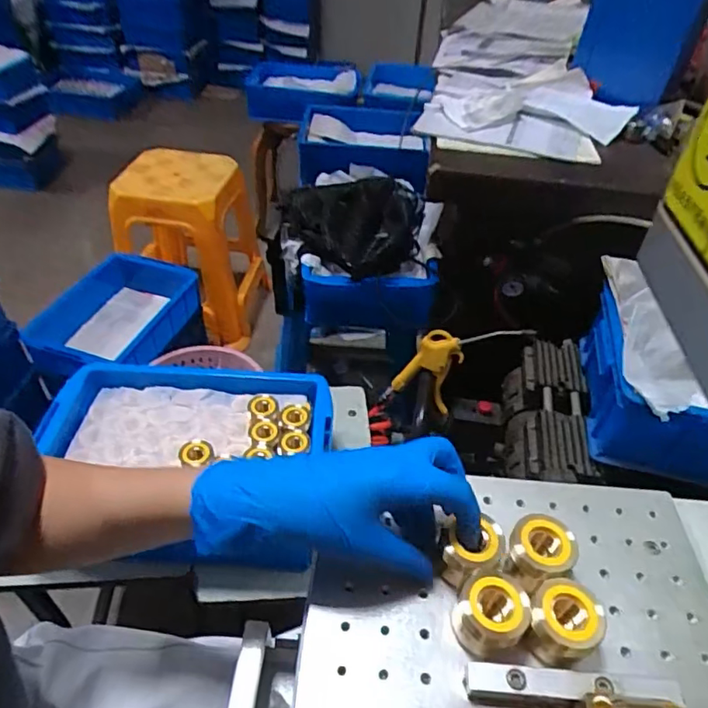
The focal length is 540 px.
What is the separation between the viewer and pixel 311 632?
33.6 cm

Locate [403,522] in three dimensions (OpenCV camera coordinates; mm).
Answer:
(35, 118, 378)

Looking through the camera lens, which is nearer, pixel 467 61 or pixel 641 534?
pixel 641 534

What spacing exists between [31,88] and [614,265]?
7.210ft

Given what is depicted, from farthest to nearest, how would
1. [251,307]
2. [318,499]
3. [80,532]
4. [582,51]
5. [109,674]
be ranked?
[251,307], [582,51], [109,674], [80,532], [318,499]

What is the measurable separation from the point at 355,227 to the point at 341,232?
0.030 m

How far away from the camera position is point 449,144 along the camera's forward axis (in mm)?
859

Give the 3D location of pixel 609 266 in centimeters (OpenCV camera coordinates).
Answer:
(36.7, -12.6, 77.6)

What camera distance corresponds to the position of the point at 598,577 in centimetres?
37.0

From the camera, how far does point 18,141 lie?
205.4 cm

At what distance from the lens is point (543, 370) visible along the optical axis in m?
0.869

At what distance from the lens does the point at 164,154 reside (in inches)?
56.38

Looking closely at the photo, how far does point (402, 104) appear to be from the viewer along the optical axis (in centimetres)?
144.9

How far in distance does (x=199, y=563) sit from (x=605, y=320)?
2.057 ft

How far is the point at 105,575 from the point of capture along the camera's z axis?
0.649 meters

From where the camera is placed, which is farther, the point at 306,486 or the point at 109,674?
the point at 109,674

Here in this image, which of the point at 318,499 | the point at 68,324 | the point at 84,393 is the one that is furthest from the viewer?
the point at 68,324

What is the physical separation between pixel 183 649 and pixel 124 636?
0.059 m

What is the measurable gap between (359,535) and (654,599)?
21.0 centimetres

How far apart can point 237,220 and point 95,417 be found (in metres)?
1.134

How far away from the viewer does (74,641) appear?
1.586 ft

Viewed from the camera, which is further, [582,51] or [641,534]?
[582,51]

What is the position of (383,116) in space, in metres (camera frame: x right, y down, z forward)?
(0.079, -0.643, 1.462)
